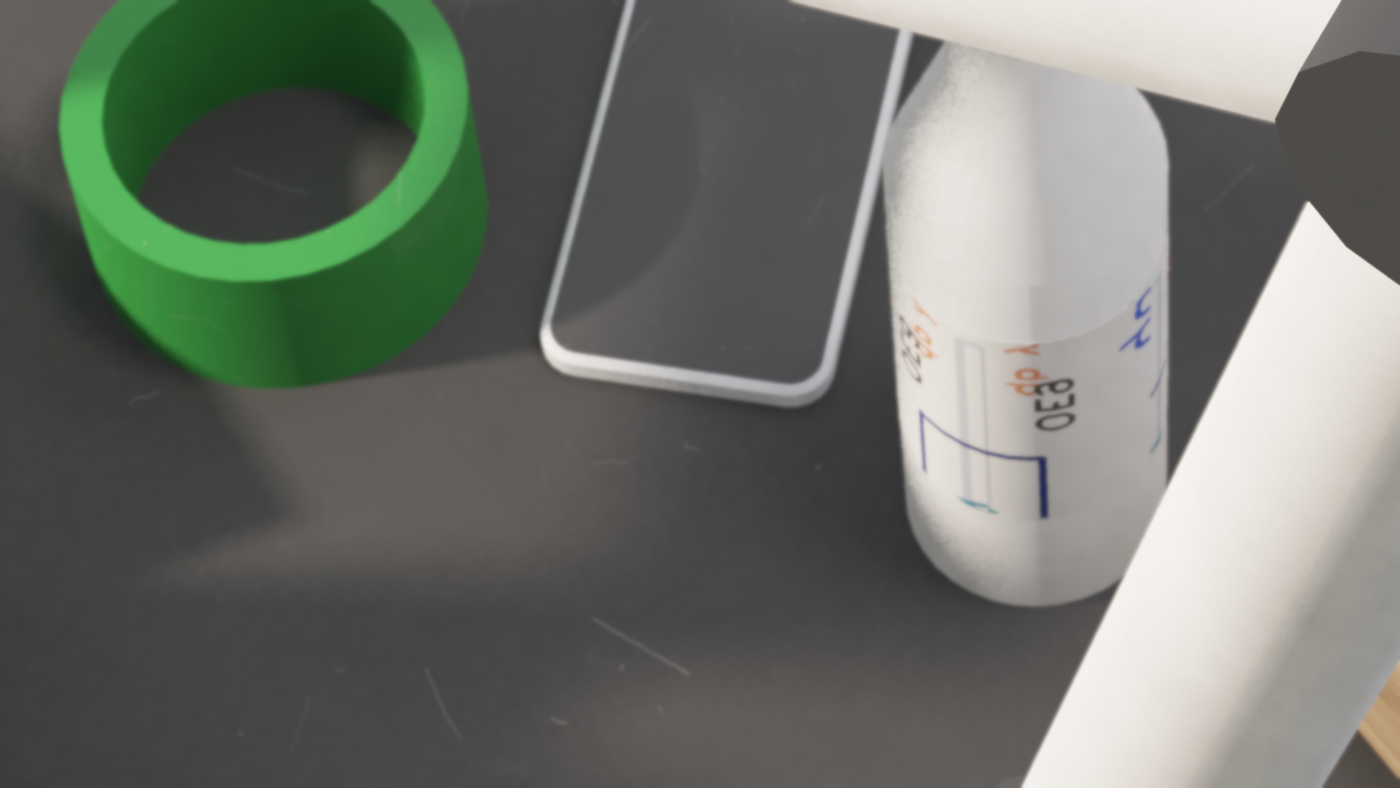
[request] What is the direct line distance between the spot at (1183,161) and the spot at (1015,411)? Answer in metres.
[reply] approx. 0.15 metres
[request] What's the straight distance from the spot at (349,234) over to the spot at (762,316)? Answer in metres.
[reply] approx. 0.10 metres
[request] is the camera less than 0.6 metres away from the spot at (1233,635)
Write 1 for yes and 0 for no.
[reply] 0
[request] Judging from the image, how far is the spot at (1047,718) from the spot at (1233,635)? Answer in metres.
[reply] approx. 0.37 metres
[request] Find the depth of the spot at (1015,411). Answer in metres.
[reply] approx. 1.25 metres
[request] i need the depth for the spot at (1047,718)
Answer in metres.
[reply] approx. 1.31 metres
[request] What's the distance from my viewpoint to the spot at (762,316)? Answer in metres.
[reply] approx. 1.36 metres
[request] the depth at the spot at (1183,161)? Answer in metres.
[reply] approx. 1.39 metres
